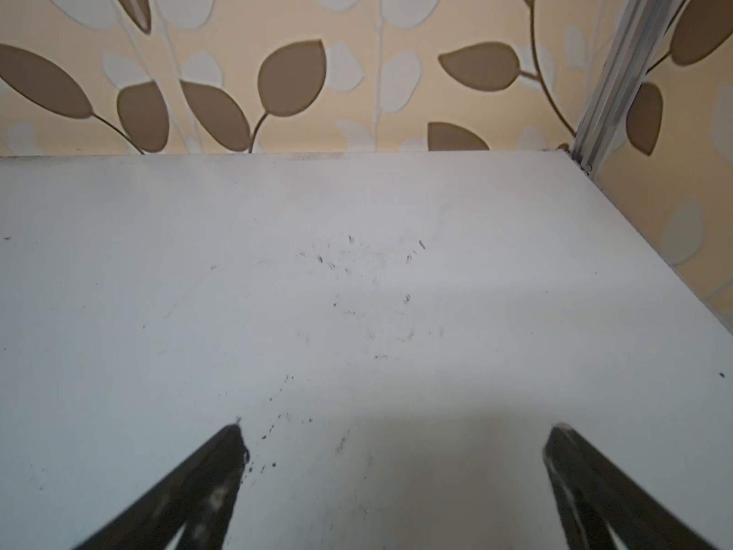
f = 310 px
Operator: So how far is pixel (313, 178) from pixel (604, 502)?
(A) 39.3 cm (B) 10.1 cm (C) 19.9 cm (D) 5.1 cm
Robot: A
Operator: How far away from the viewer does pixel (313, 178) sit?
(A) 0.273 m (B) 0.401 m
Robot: B
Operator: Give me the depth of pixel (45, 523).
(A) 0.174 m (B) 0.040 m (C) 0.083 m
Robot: A
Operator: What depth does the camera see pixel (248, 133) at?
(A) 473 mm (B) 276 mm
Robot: A
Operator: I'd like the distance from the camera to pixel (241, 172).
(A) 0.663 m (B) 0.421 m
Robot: B
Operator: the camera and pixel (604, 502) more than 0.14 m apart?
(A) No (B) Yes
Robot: A
